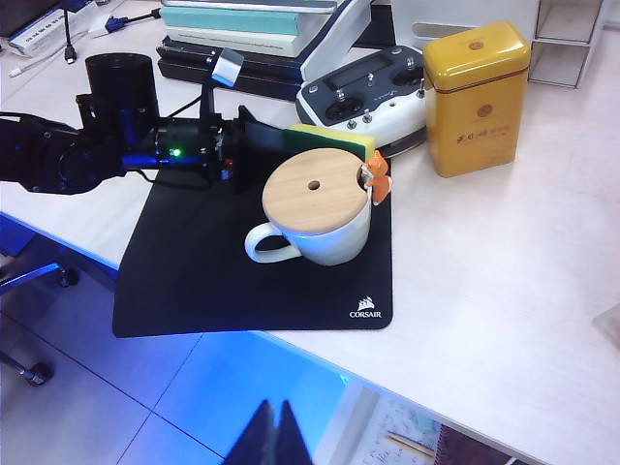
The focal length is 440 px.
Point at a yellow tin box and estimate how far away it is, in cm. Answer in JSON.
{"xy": [477, 96], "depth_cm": 40.5}
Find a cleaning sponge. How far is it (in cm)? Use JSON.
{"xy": [329, 142], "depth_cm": 45.9}
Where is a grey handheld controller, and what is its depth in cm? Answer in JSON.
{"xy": [373, 96], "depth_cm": 51.0}
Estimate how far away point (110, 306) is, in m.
1.47
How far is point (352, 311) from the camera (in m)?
0.42
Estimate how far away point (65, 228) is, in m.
0.59
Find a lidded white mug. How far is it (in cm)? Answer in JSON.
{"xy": [312, 218], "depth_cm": 39.1}
